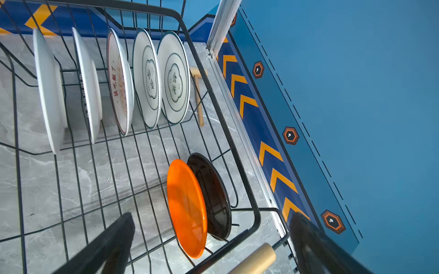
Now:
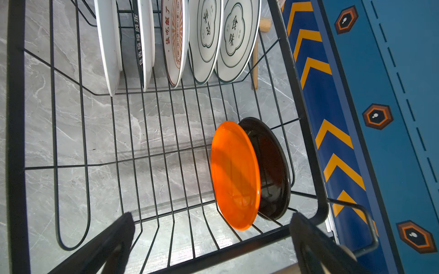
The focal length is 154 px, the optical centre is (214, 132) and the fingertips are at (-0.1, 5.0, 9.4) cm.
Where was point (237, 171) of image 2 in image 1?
[191, 202]
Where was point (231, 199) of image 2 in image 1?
[190, 231]
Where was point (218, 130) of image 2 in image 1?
[170, 168]
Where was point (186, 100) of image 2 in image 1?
[138, 144]
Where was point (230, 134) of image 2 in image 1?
[180, 170]
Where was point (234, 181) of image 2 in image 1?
[191, 212]
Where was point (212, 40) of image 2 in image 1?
[156, 93]
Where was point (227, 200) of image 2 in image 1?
[186, 233]
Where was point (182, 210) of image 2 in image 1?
[142, 256]
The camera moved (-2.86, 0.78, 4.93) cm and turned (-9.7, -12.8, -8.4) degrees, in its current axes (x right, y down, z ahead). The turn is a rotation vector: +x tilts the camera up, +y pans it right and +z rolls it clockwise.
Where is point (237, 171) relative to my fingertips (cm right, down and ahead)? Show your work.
Match in image 1: (191, 202)
Lens distortion: small
Without the rotation = (191, 202) rotated by (9.7, 12.8, 8.4) degrees = (218, 170)
Parallax in x = 218 - 237 = -19 px
Pixels from centre = 218 - 214 = 4 px
Depth = (focal length · move right - pixels from centre · move ahead) / parallax = (154 · (-2.86) - 4 · 4.93) / (-19) = (-440.44 - 19.72) / (-19) = -460.16 / (-19) = 24.2 cm
Right of the camera ≈ 3.6 cm
Down from the camera ≈ 5.6 cm
From the fingertips = (right, down, depth) - fingertips = (3.6, 5.6, 24.2) - (-0.1, 5.0, 9.4) = (3.7, 0.6, 14.8) cm
Between the fingers? no
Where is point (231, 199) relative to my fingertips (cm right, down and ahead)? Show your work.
Match in image 1: (190, 231)
Lens distortion: small
Without the rotation = (190, 231) rotated by (9.7, 12.8, 8.4) degrees = (214, 195)
Parallax in x = 214 - 231 = -17 px
Pixels from centre = 214 - 214 = 0 px
Depth = (focal length · move right - pixels from centre · move ahead) / parallax = (154 · (-2.86) - 0 · 4.93) / (-17) = (-440.44 - 0) / (-17) = -440.44 / (-17) = 25.9 cm
Right of the camera ≈ 2.8 cm
Down from the camera ≈ 10.5 cm
From the fingertips = (right, down, depth) - fingertips = (2.8, 10.5, 25.9) - (-0.1, 5.0, 9.4) = (2.9, 5.5, 16.5) cm
Between the fingers? no
